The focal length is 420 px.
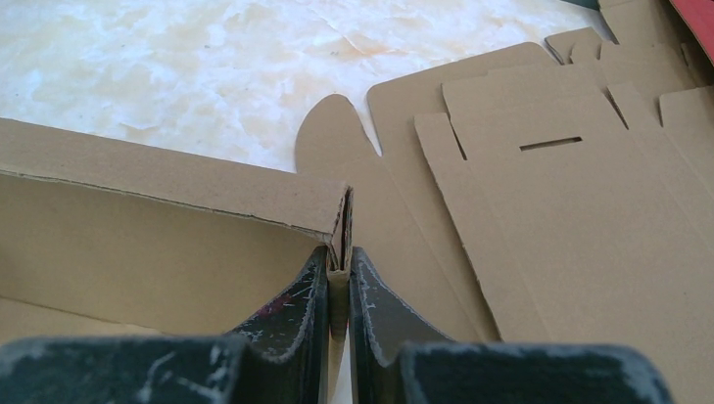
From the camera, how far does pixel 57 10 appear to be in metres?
0.34

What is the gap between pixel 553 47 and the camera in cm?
35.7

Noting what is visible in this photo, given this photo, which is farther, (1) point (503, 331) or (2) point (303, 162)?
(2) point (303, 162)

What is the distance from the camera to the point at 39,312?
21.9 centimetres

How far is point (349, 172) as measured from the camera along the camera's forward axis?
0.912 ft

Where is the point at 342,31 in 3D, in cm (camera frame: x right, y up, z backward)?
(-1.2, 14.2, -35.2)

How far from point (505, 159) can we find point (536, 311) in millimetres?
103

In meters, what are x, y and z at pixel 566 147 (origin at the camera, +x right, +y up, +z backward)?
(0.147, 0.038, -0.297)

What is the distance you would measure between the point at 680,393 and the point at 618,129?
0.18 metres

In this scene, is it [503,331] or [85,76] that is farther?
[85,76]

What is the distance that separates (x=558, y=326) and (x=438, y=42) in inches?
9.46

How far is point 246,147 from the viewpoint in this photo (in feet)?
0.94

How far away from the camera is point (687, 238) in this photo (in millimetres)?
270

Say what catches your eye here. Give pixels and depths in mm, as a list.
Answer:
- box wall (133, 225): 155 mm

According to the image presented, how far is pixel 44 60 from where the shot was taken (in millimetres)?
310

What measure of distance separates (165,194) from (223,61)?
0.23m

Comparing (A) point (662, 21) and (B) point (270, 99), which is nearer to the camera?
(B) point (270, 99)

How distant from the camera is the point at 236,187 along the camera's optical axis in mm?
128
